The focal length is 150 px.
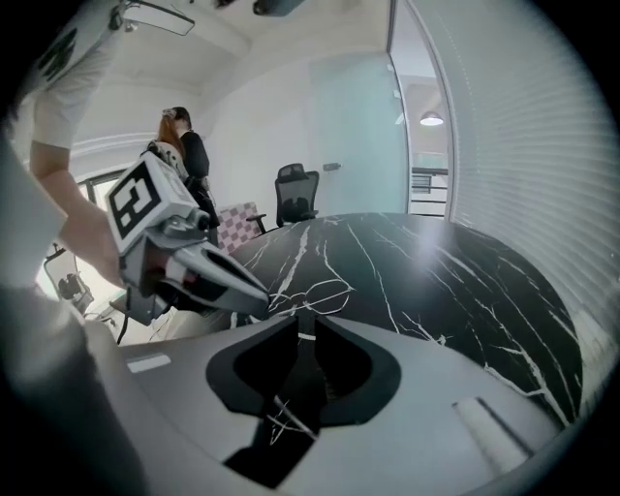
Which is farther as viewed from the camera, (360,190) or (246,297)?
(360,190)

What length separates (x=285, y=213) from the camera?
159.4 centimetres

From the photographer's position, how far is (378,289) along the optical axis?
0.20 metres

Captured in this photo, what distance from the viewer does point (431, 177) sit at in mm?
1457

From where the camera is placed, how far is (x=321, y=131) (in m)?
1.40

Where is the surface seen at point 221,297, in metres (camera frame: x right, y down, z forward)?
(-0.079, 0.047, 0.115)

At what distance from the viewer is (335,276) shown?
0.25 meters

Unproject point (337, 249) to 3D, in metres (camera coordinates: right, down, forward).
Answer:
(0.066, 0.010, 0.343)

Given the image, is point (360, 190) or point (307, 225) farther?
point (360, 190)

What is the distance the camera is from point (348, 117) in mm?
1245

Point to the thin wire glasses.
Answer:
[327,294]

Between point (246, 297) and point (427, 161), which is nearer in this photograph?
point (246, 297)

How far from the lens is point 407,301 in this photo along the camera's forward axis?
170mm

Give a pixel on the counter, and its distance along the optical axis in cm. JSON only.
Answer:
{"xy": [436, 281], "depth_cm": 18.8}

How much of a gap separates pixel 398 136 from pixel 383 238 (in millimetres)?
1570

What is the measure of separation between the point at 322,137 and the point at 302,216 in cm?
105.1

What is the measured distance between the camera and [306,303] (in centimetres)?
20.1

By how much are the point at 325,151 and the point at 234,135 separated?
1.43 m

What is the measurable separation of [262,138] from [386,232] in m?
2.05
